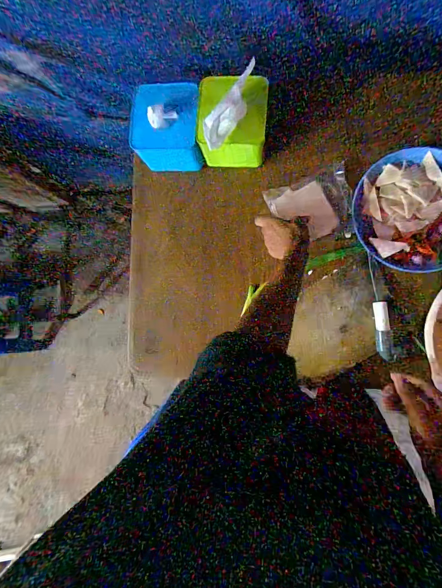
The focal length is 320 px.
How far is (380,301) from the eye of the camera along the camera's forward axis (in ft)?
1.885

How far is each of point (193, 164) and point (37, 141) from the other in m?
0.277

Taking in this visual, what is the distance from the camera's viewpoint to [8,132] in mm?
434

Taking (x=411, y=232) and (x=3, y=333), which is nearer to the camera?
(x=3, y=333)

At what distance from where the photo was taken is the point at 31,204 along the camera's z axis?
0.470m

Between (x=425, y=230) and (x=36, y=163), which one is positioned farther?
(x=425, y=230)

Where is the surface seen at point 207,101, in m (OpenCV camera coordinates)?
(-0.024, -0.342, 0.565)

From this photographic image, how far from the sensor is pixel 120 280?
0.647 metres

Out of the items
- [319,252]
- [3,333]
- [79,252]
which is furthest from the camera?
[319,252]

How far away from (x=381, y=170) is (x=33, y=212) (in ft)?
1.974

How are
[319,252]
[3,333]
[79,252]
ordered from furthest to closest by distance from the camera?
[319,252] → [79,252] → [3,333]

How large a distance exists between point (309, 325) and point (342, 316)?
2.52 inches

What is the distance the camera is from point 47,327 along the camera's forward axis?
46.1 centimetres

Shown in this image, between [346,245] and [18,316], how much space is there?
54.0 cm

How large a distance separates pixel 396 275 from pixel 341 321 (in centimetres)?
12.7

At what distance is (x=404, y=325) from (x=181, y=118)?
553 mm

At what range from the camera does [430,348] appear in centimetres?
50.0

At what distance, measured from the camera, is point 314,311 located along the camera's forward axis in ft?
2.022

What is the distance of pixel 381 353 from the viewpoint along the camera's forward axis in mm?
568

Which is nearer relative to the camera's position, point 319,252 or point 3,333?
point 3,333

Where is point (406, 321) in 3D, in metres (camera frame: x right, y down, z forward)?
(0.332, 0.050, 0.572)

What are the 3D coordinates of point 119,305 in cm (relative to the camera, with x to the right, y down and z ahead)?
(-20.5, 2.3, 64.7)

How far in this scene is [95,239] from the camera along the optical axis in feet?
1.909
